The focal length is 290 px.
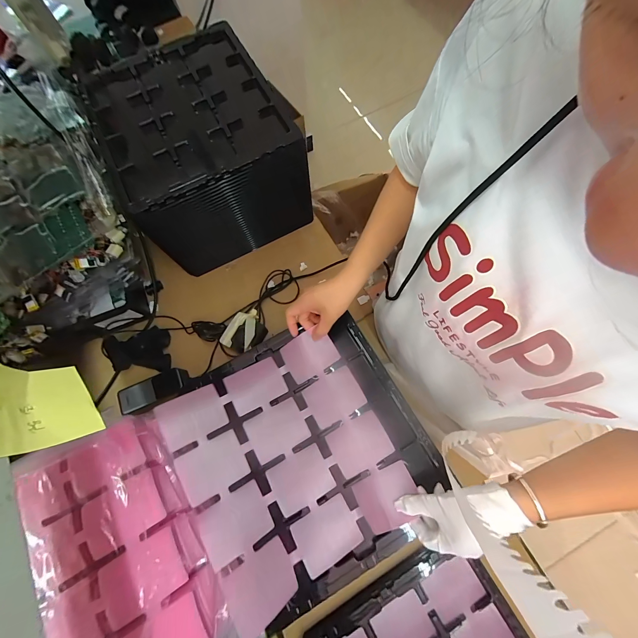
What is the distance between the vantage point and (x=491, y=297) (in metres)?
0.25

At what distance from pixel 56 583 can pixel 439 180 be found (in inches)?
25.14

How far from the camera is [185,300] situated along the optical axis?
681mm

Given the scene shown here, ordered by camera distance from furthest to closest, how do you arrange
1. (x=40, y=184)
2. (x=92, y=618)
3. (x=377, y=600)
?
(x=40, y=184), (x=377, y=600), (x=92, y=618)

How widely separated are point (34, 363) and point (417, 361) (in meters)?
0.71

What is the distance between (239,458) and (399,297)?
0.34 meters

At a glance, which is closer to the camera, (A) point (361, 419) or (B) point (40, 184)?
(A) point (361, 419)

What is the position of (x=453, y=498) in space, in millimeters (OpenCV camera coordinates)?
(171, 229, 365)

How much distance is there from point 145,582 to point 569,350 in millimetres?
525

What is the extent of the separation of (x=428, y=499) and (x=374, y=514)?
86mm

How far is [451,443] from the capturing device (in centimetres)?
51.6

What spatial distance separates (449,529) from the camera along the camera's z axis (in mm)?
358

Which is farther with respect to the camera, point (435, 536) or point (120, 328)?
point (120, 328)

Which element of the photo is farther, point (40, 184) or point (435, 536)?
point (40, 184)

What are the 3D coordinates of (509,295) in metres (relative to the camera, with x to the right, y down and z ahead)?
(0.159, -0.020, 0.240)

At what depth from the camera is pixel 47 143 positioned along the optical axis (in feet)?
1.90

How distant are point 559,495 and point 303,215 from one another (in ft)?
2.14

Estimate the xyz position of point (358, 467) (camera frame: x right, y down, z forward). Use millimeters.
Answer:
(62, 230, 443)

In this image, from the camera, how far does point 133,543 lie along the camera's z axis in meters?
0.38

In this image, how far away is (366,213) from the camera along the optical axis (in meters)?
1.29

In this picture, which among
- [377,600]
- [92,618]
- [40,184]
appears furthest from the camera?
[40,184]

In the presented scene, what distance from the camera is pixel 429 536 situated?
378 millimetres

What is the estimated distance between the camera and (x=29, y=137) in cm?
57.5
